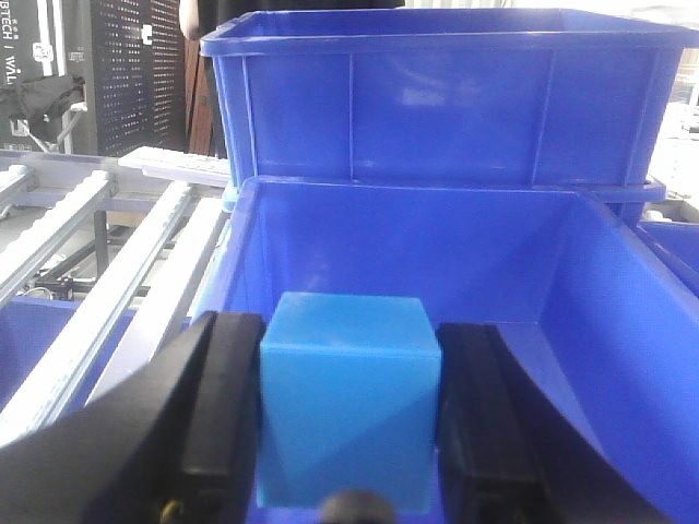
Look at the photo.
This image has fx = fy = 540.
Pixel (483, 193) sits 21.2 inches from the camera.
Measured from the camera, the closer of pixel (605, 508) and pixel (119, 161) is pixel (605, 508).
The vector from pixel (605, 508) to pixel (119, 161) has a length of 38.5 inches.
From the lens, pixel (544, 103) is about 20.8 inches away.
